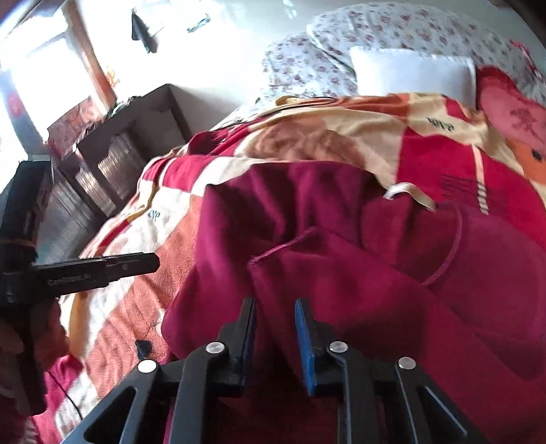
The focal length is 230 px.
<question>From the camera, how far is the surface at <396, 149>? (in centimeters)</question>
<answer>Approx. 28.2cm</answer>
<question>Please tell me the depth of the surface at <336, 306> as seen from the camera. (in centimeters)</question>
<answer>Approx. 13.1cm</answer>
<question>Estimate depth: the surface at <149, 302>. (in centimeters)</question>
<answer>Approx. 22.6cm</answer>
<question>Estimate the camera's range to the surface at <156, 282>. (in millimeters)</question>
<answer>Approx. 241mm</answer>
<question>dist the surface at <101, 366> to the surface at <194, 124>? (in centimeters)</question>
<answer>Approx. 172.4cm</answer>
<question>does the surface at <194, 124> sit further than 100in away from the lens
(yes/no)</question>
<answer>No</answer>
